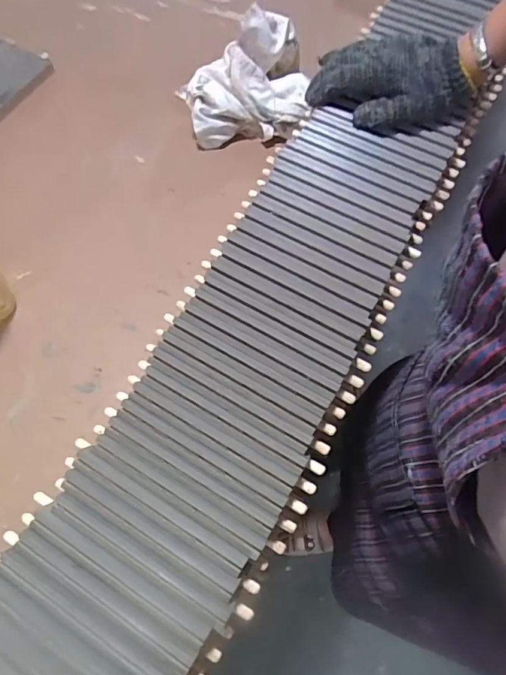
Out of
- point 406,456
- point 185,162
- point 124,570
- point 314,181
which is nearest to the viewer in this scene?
point 124,570

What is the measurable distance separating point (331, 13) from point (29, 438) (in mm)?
878

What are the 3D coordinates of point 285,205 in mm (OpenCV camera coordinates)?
(31, -131, 472)

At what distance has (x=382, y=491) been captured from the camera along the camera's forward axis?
465 mm

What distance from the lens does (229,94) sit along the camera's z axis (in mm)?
622

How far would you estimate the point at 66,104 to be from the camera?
0.70 metres

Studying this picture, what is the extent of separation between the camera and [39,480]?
429 mm

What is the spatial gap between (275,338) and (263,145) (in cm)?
36.8

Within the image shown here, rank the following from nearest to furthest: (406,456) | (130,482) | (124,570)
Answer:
(124,570)
(130,482)
(406,456)

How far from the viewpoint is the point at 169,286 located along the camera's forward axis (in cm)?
55.0

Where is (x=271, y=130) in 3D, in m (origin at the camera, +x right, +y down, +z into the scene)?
(0.023, -0.280, 0.647)

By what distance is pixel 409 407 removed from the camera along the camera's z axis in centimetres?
43.1

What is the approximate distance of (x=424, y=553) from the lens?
0.40 meters

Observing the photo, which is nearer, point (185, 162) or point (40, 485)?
point (40, 485)

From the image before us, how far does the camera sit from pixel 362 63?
50.8 centimetres

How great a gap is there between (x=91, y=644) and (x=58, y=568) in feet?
0.18

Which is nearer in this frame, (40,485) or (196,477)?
(196,477)

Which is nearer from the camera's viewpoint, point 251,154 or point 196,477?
point 196,477

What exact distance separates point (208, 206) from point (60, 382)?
0.31 metres

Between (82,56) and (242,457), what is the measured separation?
2.373 feet

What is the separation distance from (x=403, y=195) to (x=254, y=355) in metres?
0.24

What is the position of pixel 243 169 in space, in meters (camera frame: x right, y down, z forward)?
(-0.016, -0.230, 0.650)

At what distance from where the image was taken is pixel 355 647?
3.682 ft
